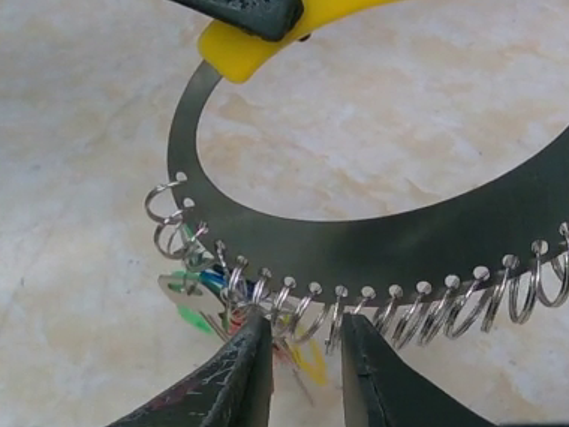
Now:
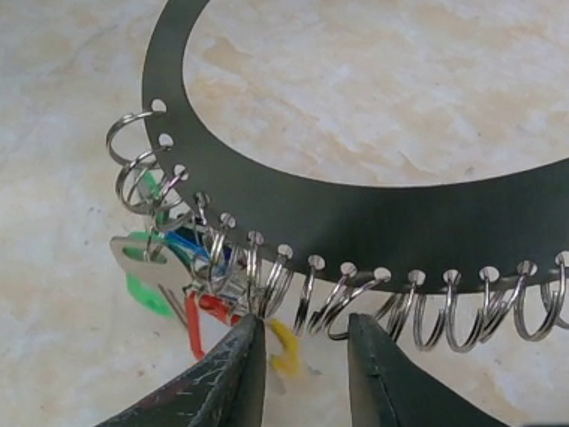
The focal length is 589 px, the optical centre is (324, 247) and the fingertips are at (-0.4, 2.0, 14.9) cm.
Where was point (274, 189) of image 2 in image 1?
[276, 232]
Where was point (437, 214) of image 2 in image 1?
[407, 232]
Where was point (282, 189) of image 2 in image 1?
[282, 231]
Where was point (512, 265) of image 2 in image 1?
[469, 271]
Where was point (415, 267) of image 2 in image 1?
[394, 282]
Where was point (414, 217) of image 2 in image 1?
[389, 241]
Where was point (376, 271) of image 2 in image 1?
[363, 290]
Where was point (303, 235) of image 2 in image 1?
[302, 267]
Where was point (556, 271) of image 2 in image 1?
[502, 273]
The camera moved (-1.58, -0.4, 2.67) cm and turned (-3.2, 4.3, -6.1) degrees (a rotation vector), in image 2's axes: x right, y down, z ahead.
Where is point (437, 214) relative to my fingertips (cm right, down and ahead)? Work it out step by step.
Same point in image 1: (407, 232)
Lens distortion: small
With the camera's turn undone = (407, 232) rotated by (3.2, -4.3, 6.1) degrees = (365, 206)
Parallax in x = 365 - 437 = -72 px
Pixels from centre = 365 - 324 = 41 px
Depth = (focal length · move right - pixels from centre · move ahead) / parallax = (589 · (-1.58) - 41 · 2.67) / (-72) = (-930.62 - 109.47) / (-72) = -1040.09 / (-72) = 14.4 cm
Right of the camera = (x - centre x) · depth / focal length = (437 - 324) · 14.4 / 589 = 2.8 cm
Down from the camera = (y - centre y) · depth / focal length = (214 - 247) · 14.4 / 589 = -0.8 cm
Offset = (right, down, depth) - fingertips = (2.8, -0.8, 14.4) - (-0.4, 2.0, 14.9) = (3.2, -2.8, -0.5) cm
If I closed now, would that point be between the fingertips? no
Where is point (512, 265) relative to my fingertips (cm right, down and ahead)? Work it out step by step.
Same point in image 1: (469, 271)
Lens distortion: small
With the camera's turn undone = (469, 271) rotated by (3.2, -4.3, 6.1) degrees = (421, 251)
Parallax in x = 421 - 512 = -91 px
Pixels from centre = 421 - 324 = 97 px
Depth = (focal length · move right - pixels from centre · move ahead) / parallax = (589 · (-1.58) - 97 · 2.67) / (-91) = (-930.62 - 258.99) / (-91) = -1189.61 / (-91) = 13.1 cm
Right of the camera = (x - centre x) · depth / focal length = (512 - 324) · 13.1 / 589 = 4.2 cm
Down from the camera = (y - centre y) · depth / focal length = (265 - 247) · 13.1 / 589 = 0.4 cm
Offset = (right, down, depth) - fingertips = (4.2, 0.4, 13.1) - (-0.4, 2.0, 14.9) = (4.6, -1.6, -1.8) cm
If I closed now, would that point be between the fingertips? no
